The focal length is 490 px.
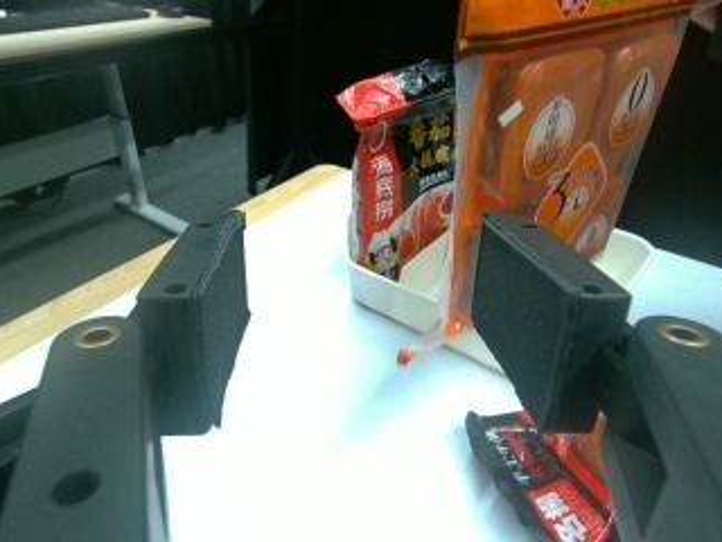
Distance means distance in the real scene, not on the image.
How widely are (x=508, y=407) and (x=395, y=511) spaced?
0.128 meters

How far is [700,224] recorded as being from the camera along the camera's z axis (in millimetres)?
1027

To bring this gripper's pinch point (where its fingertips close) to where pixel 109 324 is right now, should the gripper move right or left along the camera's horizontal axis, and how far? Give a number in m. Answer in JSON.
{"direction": "left", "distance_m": 0.038}

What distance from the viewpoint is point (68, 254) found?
1.697 m

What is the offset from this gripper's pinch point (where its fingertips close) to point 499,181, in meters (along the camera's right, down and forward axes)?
(0.066, -0.037, 0.123)

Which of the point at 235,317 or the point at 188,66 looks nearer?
the point at 235,317

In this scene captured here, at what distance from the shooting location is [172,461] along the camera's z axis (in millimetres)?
329

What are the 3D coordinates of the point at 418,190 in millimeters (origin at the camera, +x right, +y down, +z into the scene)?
(52, -73, 452)

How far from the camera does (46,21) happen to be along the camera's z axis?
123.1 centimetres

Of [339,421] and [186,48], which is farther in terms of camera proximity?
[186,48]

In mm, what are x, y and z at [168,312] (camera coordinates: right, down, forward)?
(-31, 7, 77)

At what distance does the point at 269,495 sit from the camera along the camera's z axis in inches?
12.35

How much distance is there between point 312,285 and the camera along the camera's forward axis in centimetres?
50.4

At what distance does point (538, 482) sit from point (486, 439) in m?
0.040

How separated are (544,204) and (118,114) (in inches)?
70.12

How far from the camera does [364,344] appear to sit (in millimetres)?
436

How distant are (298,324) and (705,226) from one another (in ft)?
3.122

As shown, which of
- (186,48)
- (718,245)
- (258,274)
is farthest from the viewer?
(186,48)

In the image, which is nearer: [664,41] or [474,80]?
[474,80]

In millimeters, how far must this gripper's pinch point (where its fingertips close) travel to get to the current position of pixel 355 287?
359

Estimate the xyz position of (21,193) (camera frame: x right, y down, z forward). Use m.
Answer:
(-1.393, -0.319, 1.916)

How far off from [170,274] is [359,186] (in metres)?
0.333

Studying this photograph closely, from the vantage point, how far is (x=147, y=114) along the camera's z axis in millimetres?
2339

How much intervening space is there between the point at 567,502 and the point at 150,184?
218.4 centimetres

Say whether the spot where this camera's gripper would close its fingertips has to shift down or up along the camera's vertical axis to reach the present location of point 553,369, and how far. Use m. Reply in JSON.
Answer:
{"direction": "down", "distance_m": 0.021}

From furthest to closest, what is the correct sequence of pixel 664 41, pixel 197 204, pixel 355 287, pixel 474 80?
pixel 197 204 → pixel 355 287 → pixel 664 41 → pixel 474 80

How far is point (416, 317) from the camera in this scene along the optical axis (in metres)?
0.434
